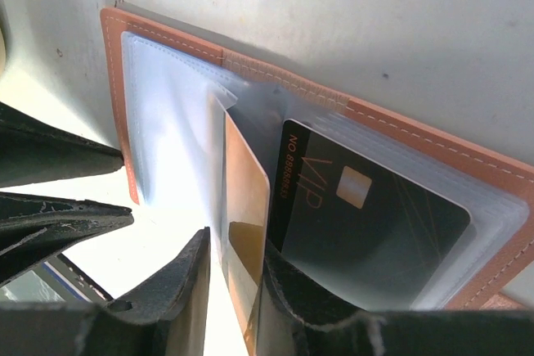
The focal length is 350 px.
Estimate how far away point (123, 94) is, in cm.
15.9
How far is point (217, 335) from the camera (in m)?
0.250
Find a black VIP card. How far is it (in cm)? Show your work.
Pixel: (361, 227)
Opposite edges: (275, 183), (437, 266)
Apparent span = sqrt((437 - 275)**2 + (266 - 183)**2) = 182 px
Real span ~ 5.5 cm
Distance = focal length * real span / apparent span = 350 * 5.5 / 182 = 10.6 cm
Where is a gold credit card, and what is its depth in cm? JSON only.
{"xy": [246, 180], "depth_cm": 12.2}
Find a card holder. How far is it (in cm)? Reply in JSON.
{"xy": [186, 83], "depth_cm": 13.3}
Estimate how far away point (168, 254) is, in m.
0.227
